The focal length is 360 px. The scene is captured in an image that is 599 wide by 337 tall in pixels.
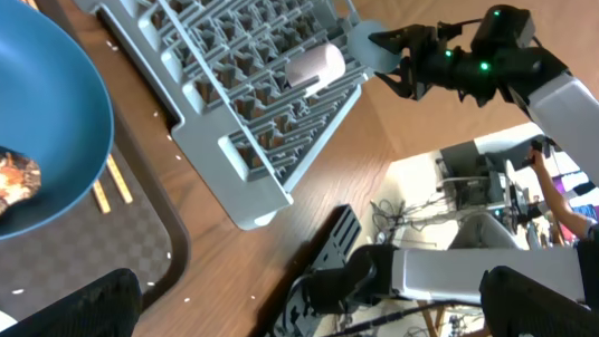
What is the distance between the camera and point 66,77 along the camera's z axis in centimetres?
33.6

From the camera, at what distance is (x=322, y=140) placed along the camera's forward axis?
0.638 m

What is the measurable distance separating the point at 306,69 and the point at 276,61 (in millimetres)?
71

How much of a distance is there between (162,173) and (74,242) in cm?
11.8

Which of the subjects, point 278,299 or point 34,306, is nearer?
point 34,306

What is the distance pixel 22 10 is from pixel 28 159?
12.3 cm

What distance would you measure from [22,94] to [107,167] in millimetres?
96

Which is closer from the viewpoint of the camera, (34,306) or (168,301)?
(34,306)

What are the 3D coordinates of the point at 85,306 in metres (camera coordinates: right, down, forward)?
(-0.043, 0.028, 0.075)

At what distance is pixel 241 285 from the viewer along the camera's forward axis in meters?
0.474

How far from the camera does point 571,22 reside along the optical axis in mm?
685

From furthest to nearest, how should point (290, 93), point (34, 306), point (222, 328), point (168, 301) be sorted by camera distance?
point (290, 93) > point (222, 328) > point (168, 301) > point (34, 306)

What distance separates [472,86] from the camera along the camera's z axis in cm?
48.8

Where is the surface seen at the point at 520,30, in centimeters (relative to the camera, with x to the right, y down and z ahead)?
(29.6, -18.5, 46.8)

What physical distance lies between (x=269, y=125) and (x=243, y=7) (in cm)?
23.3

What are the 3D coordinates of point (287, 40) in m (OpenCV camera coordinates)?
(-0.021, -0.234, 0.658)

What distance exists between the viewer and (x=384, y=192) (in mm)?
2818

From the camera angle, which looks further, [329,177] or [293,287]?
[329,177]

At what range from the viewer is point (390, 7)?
823 millimetres

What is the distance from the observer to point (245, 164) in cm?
44.3

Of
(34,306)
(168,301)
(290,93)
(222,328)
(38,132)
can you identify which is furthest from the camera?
(290,93)

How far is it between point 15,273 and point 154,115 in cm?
20.8

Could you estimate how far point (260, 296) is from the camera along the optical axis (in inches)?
19.49
